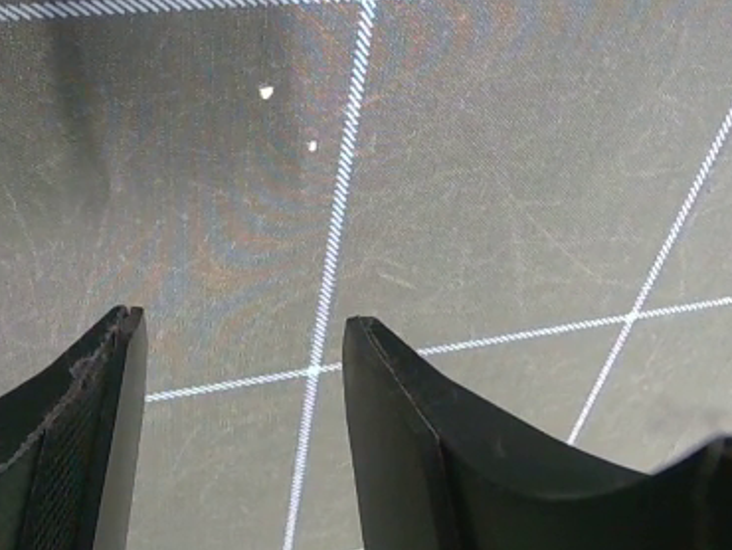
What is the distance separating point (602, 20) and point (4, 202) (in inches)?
5.23

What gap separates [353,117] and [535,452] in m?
0.101

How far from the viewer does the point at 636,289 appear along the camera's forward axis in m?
0.246

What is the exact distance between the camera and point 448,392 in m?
0.102

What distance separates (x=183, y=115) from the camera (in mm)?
151

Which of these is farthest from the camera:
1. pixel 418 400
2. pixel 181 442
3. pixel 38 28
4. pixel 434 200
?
pixel 181 442

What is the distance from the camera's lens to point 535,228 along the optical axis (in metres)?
0.211

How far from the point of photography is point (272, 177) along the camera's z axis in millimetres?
169

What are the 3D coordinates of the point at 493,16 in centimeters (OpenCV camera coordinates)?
(2.6, -5.3, 16.2)

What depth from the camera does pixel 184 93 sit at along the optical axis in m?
0.148

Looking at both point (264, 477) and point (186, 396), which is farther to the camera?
point (264, 477)

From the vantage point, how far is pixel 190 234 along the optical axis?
0.171 metres

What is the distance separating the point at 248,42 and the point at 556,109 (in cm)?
7.8

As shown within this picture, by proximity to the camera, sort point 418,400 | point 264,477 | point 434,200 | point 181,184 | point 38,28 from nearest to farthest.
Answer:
point 418,400 → point 38,28 → point 181,184 → point 434,200 → point 264,477

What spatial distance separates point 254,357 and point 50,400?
0.373 feet

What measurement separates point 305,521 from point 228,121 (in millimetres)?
164

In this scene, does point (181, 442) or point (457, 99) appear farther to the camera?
point (181, 442)

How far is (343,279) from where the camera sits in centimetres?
19.8

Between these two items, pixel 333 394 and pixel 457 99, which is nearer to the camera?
pixel 457 99

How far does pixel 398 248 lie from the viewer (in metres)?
0.198

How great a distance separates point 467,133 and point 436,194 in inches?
0.68

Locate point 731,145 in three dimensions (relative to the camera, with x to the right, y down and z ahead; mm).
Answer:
(95, -34, 216)

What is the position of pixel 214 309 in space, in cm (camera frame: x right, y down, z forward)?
(-3.7, 0.9, 19.0)
